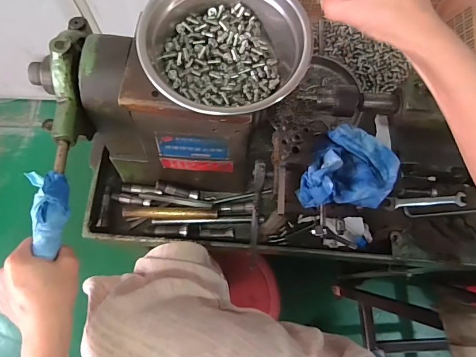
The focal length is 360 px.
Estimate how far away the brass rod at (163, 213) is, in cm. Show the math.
Endpoints: (122, 212), (217, 214)
Actual size ≈ 16.5 cm
Size in the image = sqrt((217 - 122)^2 + (214 - 212)^2) = 95 px
Depth = focal length * actual size / size in the image = 360 * 16.5 / 95 = 62.5 cm
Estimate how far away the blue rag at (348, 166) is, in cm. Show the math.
Endpoints: (302, 175), (398, 175)
Actual size ≈ 11.6 cm
Size in the image = 398 - 302 = 96 px
Depth = focal length * actual size / size in the image = 360 * 11.6 / 96 = 43.5 cm
